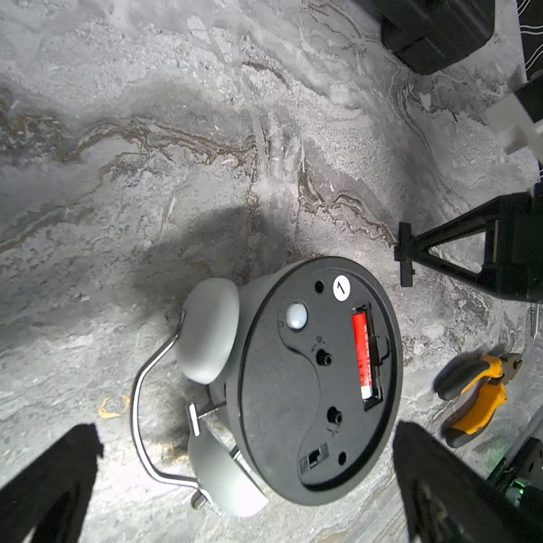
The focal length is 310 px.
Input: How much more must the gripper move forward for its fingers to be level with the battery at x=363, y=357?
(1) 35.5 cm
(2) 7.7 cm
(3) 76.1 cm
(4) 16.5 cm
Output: (2) 7.7 cm
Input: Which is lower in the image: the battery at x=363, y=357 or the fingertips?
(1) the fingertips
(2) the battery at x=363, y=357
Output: (1) the fingertips
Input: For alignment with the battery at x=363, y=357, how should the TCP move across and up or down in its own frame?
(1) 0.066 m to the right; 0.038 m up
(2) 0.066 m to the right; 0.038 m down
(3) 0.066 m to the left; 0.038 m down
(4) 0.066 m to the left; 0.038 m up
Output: (2) 0.066 m to the right; 0.038 m down
